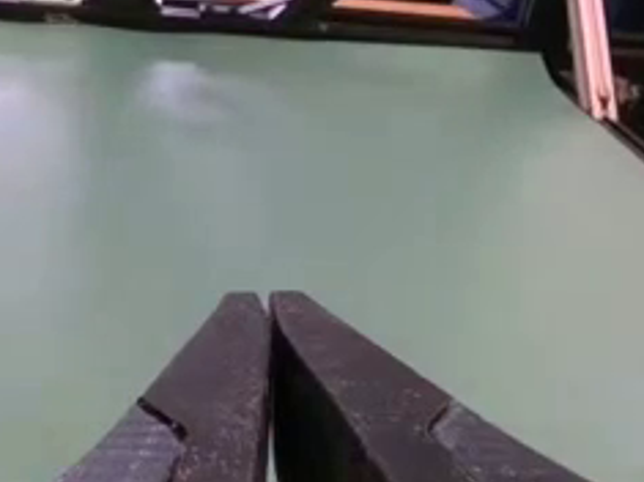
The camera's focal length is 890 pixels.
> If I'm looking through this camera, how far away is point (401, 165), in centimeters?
56.3
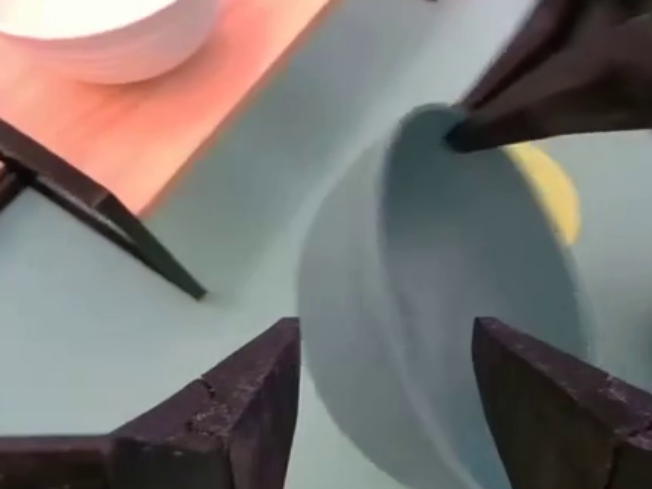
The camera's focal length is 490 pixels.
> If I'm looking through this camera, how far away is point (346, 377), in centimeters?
14.1
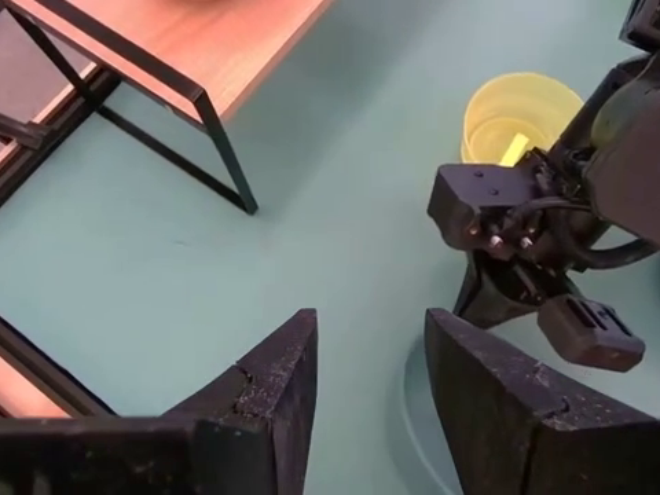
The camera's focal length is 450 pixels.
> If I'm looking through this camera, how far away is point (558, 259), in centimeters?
26.4
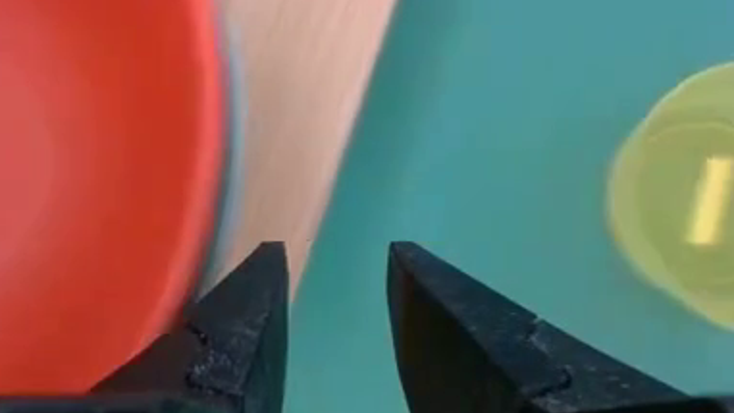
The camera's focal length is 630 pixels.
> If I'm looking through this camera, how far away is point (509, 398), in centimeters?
6.6
